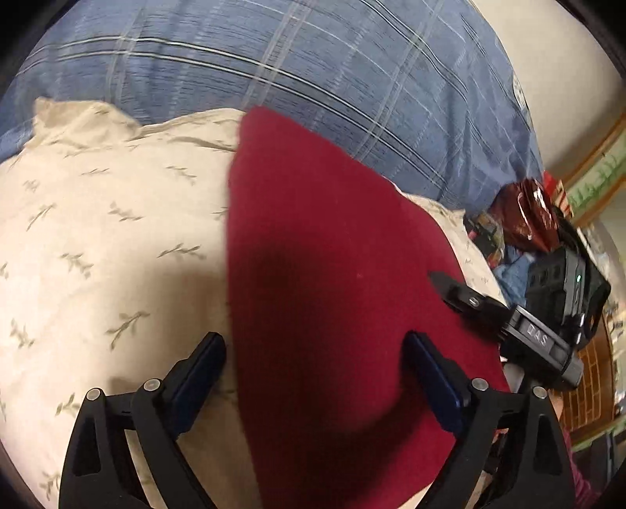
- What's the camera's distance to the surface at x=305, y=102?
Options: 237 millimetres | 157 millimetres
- 237 millimetres
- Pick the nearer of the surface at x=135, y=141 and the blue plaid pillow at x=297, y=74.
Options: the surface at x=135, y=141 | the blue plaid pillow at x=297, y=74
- the surface at x=135, y=141
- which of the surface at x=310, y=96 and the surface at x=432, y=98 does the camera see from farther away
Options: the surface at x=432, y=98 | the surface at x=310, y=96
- the surface at x=432, y=98
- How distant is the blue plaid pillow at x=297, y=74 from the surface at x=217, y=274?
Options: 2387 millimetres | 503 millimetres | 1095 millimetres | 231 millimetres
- 231 millimetres
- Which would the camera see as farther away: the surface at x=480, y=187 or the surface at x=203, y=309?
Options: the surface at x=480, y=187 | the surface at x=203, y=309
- the surface at x=480, y=187
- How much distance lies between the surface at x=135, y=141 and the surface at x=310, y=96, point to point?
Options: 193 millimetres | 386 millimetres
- 193 millimetres
